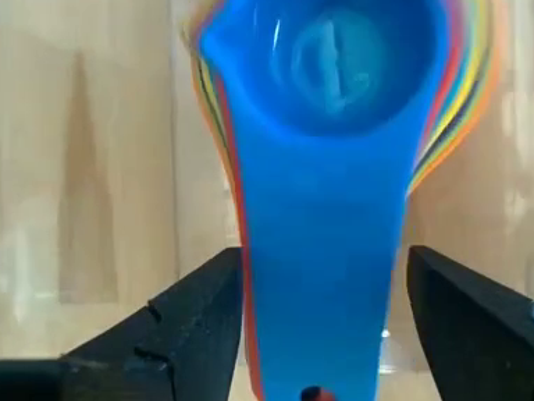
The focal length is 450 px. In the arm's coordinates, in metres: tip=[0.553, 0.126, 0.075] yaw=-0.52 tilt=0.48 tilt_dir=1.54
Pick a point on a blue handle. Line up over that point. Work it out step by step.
Blue handle: at (320, 340)
Spot straight below the gripper: (333, 265)
Offset right in the picture ≈ -0.003 m
Offset up in the picture ≈ -0.017 m
Picture right, in the arm's axes = (cos(yaw), sin(yaw)) = (cos(-0.52), sin(-0.52)) = (0.868, -0.497)
Picture up, in the arm's axes = (-sin(yaw), cos(yaw)) = (0.497, 0.868)
Move = offset right × picture right + offset up × picture up = -0.003 × (0.868, -0.497) + (-0.017) × (0.497, 0.868) = (-0.011, -0.013) m
New position = tip + move = (0.553, 0.126) + (-0.011, -0.013) = (0.542, 0.113) m
Distance to move = √((-0.011)² + (-0.013)²) = 0.017 m
Lined up before moving (within 0.02 m)? 0.017 < 0.02, so yes
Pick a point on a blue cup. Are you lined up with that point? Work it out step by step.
Blue cup: at (342, 49)
Spot straight below the gripper: (333, 265)
Offset right in the picture ≈ 0.003 m
Offset up in the picture ≈ 0.049 m
Picture right, in the arm's axes = (cos(yaw), sin(yaw)) = (cos(-0.52), sin(-0.52)) = (0.868, -0.497)
Picture up, in the arm's axes = (-sin(yaw), cos(yaw)) = (0.497, 0.868)
Move = offset right × picture right + offset up × picture up = 0.003 × (0.868, -0.497) + 0.049 × (0.497, 0.868) = (0.027, 0.041) m
New position = tip + move = (0.553, 0.126) + (0.027, 0.041) = (0.580, 0.167) m
Distance to move = √(0.027² + 0.041²) = 0.049 m
Lined up (within 0.02 m)? 0.049 ≥ 0.02, so no
